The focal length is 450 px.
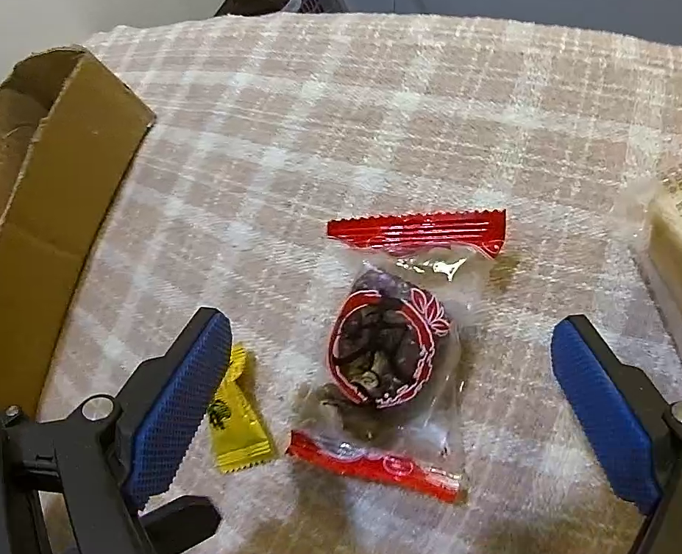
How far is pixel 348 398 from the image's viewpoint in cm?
12.8

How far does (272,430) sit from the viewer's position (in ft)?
0.527

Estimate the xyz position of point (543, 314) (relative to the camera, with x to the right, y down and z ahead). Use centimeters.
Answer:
(6.3, 1.4, 13.3)

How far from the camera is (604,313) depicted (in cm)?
12.5

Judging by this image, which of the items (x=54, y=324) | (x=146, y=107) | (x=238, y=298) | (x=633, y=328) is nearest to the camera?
(x=633, y=328)

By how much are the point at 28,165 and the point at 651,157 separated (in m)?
0.271

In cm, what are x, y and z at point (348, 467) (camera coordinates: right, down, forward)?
(0.1, 6.0, 13.3)

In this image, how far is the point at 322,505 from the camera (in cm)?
14.5

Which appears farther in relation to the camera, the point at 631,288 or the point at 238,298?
the point at 238,298

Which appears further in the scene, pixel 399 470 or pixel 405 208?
pixel 405 208

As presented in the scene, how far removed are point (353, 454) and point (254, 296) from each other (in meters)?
0.076

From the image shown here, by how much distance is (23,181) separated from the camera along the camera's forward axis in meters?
0.181

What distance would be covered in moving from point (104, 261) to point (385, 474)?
18.5 cm

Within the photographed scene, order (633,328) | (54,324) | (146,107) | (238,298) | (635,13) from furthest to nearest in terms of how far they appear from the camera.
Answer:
(635,13), (146,107), (54,324), (238,298), (633,328)

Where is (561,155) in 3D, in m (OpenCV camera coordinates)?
(0.079, -0.041, 0.144)

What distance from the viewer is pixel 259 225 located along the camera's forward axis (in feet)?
0.620

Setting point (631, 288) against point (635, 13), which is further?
point (635, 13)

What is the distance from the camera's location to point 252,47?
0.228m

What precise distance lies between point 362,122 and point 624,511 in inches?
6.99

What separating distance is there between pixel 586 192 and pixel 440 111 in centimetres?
6.7

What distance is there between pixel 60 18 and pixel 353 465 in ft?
1.530

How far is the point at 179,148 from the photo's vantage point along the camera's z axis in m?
0.227

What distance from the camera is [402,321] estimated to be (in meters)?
0.122
